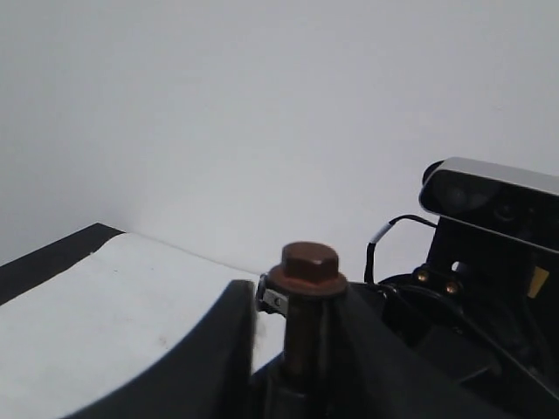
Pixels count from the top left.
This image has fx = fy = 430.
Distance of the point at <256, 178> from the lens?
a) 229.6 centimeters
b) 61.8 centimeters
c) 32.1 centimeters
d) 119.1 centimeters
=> b
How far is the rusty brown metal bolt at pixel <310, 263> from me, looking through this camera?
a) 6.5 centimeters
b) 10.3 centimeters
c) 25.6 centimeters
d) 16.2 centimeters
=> b
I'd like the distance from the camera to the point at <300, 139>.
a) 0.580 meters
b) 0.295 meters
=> a
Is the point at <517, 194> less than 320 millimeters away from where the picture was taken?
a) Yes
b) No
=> a
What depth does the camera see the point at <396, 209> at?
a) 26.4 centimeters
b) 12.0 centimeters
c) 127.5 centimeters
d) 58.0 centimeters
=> d
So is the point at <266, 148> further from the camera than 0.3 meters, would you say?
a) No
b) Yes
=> b
